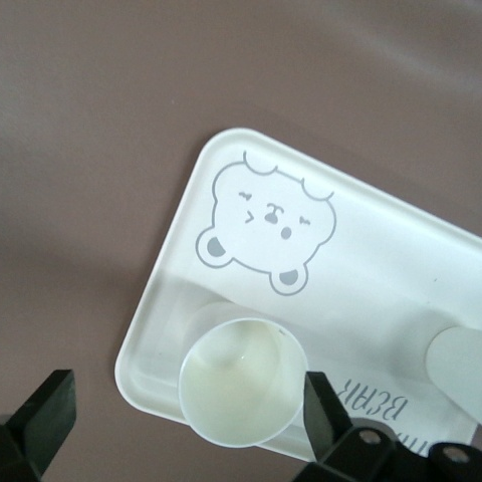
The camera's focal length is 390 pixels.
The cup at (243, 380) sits 12.6 cm from the gripper's fingertips.
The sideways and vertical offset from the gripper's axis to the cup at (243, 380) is 3.1 cm to the right and 4.5 cm down.
